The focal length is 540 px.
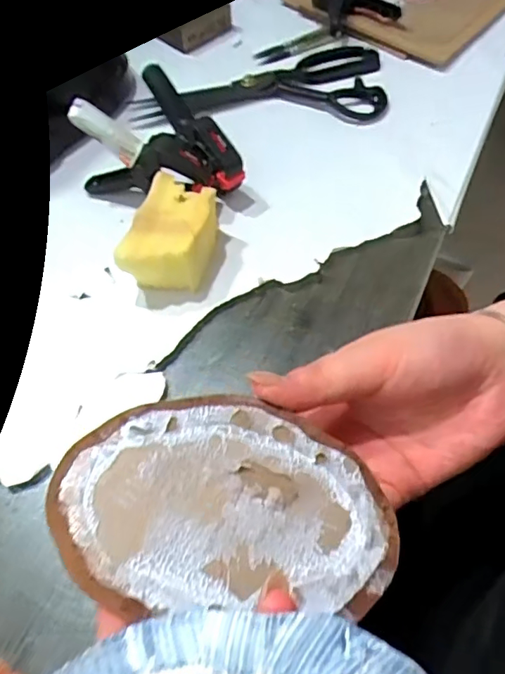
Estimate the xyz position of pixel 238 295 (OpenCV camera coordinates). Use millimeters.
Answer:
(-10, -30, 393)

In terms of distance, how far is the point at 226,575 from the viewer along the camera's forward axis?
0.188 meters

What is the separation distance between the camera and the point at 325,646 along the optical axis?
145mm

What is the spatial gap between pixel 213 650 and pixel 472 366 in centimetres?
16.8

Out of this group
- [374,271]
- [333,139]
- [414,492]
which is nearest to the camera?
[414,492]

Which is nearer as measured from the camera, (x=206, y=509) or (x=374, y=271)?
(x=206, y=509)

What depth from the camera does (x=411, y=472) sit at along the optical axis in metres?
0.249

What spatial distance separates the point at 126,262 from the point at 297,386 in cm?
18.8

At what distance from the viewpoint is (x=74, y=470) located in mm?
199

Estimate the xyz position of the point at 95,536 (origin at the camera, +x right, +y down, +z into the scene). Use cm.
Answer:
(-5.5, 6.9, 18.7)

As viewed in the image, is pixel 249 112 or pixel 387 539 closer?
pixel 387 539

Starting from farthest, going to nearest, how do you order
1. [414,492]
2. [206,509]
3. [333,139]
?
[333,139]
[414,492]
[206,509]

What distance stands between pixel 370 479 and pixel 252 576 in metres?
0.063

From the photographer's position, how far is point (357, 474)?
220 millimetres

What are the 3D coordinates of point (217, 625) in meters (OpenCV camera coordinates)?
(-0.010, 0.081, 0.151)

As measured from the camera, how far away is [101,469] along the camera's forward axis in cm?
20.1

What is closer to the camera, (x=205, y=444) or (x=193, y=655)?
(x=193, y=655)

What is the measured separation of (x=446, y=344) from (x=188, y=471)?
13.4cm

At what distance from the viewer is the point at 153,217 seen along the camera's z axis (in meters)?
0.380

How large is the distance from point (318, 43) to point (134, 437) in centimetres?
50.2

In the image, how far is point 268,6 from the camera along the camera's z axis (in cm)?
64.4

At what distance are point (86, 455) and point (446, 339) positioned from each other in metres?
0.169

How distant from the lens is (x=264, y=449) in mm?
215
